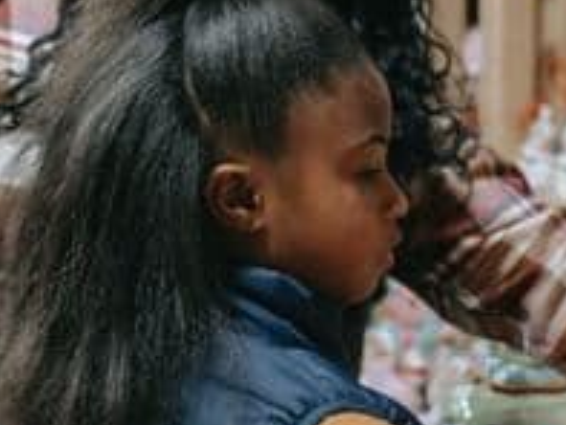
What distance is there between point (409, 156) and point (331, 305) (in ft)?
1.42

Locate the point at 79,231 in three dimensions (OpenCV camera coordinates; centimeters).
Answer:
(-13, 1, 179)

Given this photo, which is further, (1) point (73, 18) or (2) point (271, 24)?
(1) point (73, 18)

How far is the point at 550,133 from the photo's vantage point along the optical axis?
11.4 ft

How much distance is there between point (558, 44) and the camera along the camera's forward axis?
11.7 ft

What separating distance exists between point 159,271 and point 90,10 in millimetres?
215

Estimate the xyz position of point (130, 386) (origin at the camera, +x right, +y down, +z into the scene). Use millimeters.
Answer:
(-91, 105, 1747)

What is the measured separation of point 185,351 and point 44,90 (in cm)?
30

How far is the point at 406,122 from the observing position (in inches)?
86.3

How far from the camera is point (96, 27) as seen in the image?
1837 millimetres

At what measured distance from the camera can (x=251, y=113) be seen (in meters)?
1.74

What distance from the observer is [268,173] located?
5.75 ft

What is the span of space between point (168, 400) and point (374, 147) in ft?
0.65

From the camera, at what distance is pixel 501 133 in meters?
3.62

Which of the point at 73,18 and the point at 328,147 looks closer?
the point at 328,147

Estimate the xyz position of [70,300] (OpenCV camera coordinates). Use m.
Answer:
(-0.13, 0.05, 1.79)

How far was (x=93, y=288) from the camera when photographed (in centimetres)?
178

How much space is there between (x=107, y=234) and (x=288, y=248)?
0.37 ft

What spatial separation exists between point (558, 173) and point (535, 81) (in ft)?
0.68

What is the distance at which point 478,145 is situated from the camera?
2.27 meters
